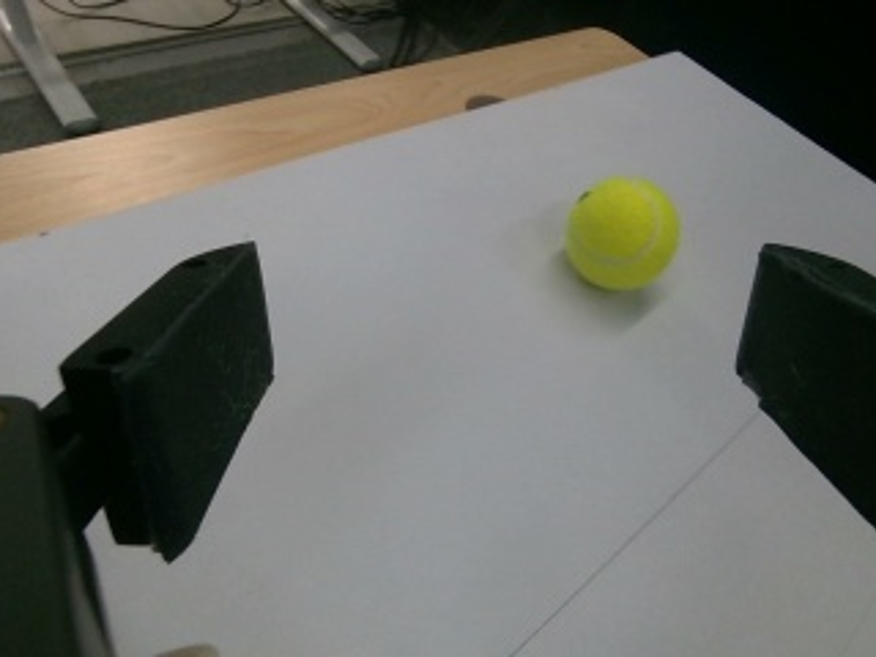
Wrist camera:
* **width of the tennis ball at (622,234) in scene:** 2.4 in
